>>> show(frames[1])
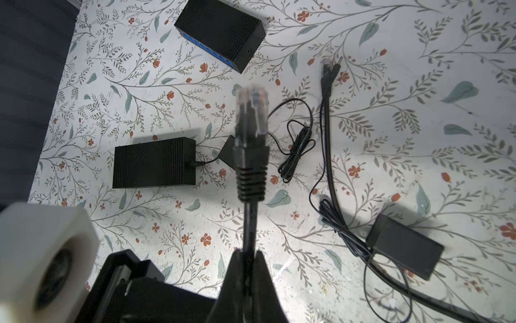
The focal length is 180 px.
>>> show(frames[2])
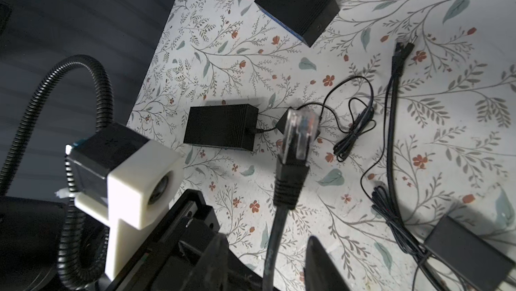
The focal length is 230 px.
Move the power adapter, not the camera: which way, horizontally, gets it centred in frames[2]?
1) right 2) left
2)
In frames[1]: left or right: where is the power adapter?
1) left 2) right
2)
